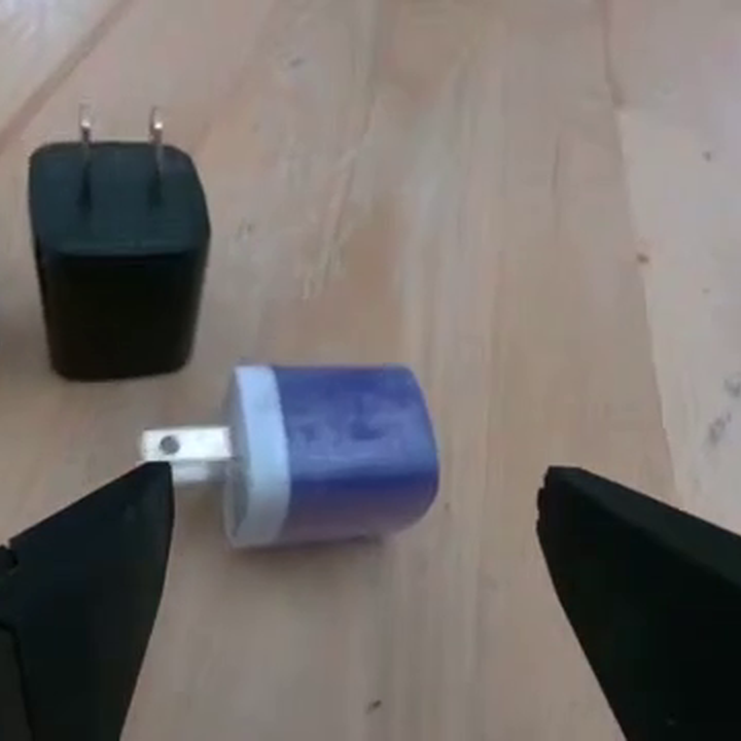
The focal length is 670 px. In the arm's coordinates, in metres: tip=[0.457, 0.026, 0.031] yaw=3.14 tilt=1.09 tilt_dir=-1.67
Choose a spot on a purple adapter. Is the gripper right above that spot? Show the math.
Purple adapter: at (330, 455)
Going straight down, the gripper lands at: (340, 509)
Offset right in the picture ≈ -0.003 m
Offset up in the picture ≈ 0.006 m
Picture right, in the arm's axes = (cos(yaw), sin(yaw)) = (cos(3.14), sin(3.14)) = (-1.000, 0.002)
Picture up, in the arm's axes = (-sin(yaw), cos(yaw)) = (-0.002, -1.000)
Move = offset right × picture right + offset up × picture up = -0.003 × (-1.000, 0.002) + 0.006 × (-0.002, -1.000) = (0.003, -0.006) m
Target = tip + move = (0.457, 0.026) + (0.003, -0.006) = (0.460, 0.020) m
Length of the move = √(0.003² + (-0.006)²) = 0.007 m
Lined up (within 0.02 m)? 0.007 < 0.02, so yes
